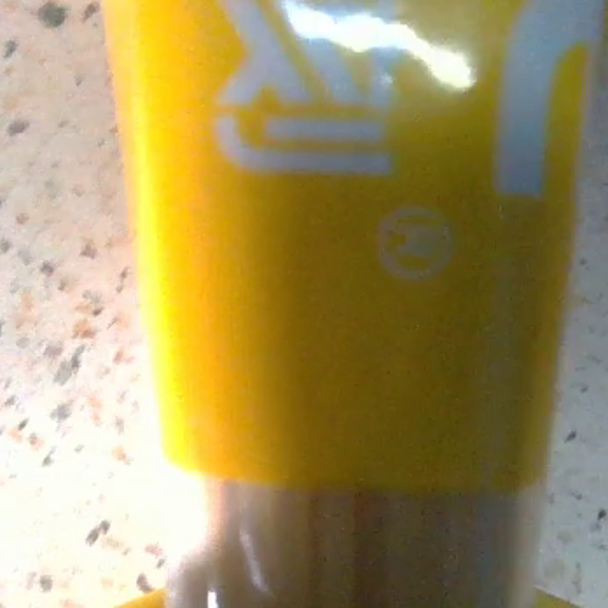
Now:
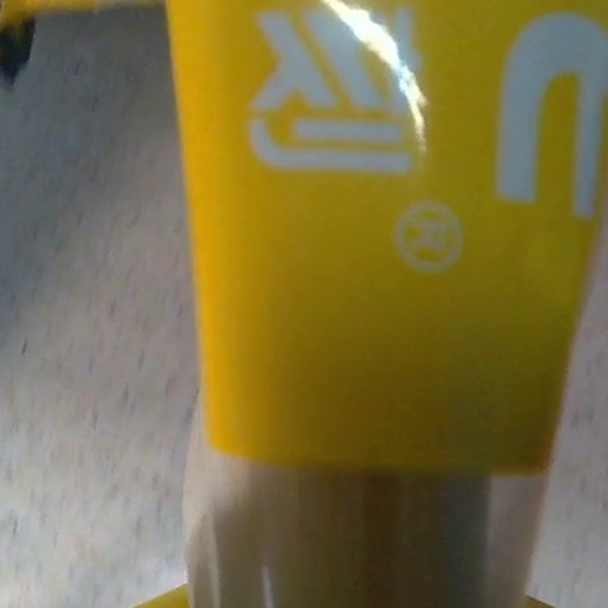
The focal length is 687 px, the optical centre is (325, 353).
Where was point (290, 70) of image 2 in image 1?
moved
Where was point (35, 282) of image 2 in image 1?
out of view
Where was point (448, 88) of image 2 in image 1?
moved
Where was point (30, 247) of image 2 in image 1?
out of view
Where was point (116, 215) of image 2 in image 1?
out of view
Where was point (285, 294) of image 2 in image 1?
moved
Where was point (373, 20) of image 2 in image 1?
moved
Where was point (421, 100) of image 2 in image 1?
moved
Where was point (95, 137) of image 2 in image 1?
out of view
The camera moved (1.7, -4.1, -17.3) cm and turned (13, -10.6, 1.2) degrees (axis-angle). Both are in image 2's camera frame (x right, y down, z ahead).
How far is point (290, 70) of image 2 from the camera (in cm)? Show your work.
Same point in image 1: it moved, so can't triangulate
Depth ≈ 5.2 cm
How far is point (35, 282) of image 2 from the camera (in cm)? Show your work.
Same point in image 1: out of view, so can't triangulate
Depth ≈ 30.4 cm
